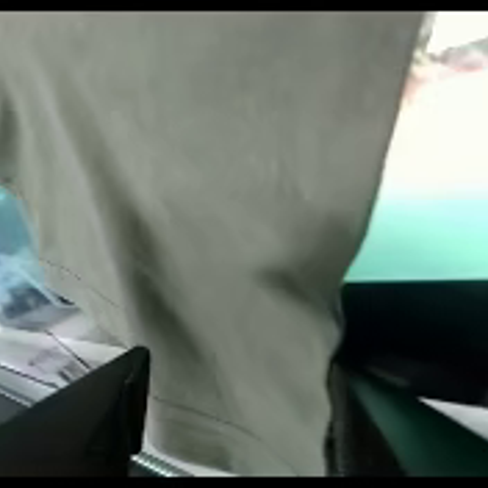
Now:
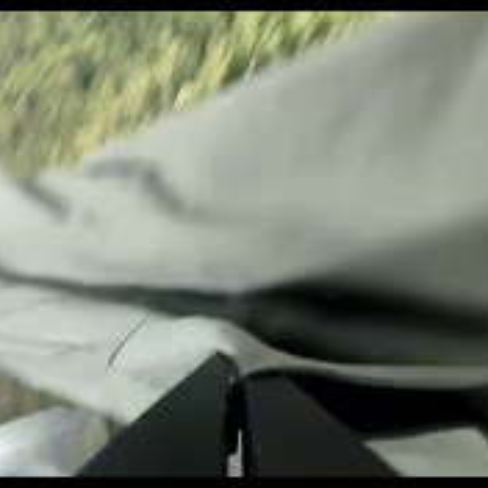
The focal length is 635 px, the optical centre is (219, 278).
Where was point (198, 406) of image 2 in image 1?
on the gripper
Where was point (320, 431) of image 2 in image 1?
on the gripper
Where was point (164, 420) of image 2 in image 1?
on the gripper
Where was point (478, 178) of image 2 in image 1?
out of view
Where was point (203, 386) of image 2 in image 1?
on the gripper
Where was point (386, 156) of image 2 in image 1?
out of view
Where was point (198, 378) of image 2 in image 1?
on the gripper
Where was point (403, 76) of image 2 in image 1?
out of view
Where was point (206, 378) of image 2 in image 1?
on the gripper
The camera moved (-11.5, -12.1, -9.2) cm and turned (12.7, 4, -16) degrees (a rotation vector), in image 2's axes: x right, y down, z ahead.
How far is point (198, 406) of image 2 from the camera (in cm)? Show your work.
Match in image 1: it moves with the camera, so can't triangulate
Depth ≈ 12.6 cm
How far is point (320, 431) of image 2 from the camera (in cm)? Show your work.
Match in image 1: it moves with the camera, so can't triangulate
Depth ≈ 11.4 cm
